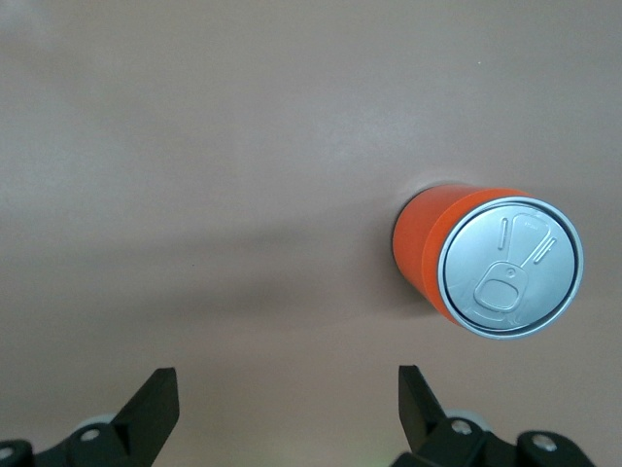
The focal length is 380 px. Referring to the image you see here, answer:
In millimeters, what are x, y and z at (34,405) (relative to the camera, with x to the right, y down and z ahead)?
(-495, 302, 662)

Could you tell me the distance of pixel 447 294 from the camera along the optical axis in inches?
16.83

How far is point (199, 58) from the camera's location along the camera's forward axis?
1.870 ft

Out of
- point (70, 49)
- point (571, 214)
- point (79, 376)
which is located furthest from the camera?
point (79, 376)

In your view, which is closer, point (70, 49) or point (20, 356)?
point (70, 49)

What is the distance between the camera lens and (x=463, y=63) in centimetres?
57.2

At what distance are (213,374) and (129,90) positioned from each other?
0.484 metres

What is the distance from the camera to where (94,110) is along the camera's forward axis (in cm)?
58.2

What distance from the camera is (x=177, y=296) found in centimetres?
63.1

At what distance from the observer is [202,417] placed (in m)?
0.668

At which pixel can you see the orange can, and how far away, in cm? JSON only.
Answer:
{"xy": [485, 262], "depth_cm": 41.9}

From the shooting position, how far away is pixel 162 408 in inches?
5.33

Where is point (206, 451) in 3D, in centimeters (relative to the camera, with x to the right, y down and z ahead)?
(-19.4, 39.5, 67.9)

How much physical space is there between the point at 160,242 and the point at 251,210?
0.522ft

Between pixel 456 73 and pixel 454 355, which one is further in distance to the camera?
pixel 454 355

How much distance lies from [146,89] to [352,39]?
32.5 centimetres

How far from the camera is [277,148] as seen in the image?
59.3cm

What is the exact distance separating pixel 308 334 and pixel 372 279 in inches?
5.66
